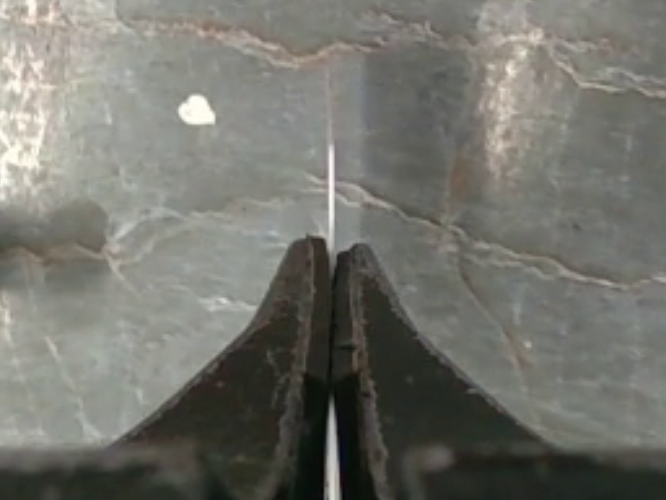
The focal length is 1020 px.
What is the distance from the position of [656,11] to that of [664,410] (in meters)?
0.083

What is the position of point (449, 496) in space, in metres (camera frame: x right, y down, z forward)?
(0.004, 0.008, 0.035)

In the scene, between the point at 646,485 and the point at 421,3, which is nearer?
the point at 646,485

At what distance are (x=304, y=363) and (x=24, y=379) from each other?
0.138 meters

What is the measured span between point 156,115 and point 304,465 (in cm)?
13.5

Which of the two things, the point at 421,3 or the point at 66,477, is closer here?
the point at 66,477

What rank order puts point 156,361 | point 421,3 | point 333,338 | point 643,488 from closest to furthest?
point 643,488
point 333,338
point 421,3
point 156,361

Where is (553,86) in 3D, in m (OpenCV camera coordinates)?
(0.043, -0.032, 0.196)

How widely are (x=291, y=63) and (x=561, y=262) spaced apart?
0.068 meters

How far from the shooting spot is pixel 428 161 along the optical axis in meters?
0.202

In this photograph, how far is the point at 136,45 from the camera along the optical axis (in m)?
0.198

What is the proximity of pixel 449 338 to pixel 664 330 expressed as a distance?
4.4 centimetres

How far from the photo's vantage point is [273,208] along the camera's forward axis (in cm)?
20.7

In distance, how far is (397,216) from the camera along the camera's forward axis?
8.12 inches

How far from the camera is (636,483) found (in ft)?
0.113

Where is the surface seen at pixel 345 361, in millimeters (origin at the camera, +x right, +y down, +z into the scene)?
(1, 11, 102)

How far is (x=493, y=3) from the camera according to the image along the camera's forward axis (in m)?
0.192

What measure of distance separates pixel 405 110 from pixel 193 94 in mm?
42

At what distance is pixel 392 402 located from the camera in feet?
0.297

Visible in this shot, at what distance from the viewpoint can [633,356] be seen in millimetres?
213

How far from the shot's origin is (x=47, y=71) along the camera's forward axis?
201 millimetres

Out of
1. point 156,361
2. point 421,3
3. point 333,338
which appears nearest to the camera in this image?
point 333,338

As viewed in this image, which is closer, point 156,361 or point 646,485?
point 646,485
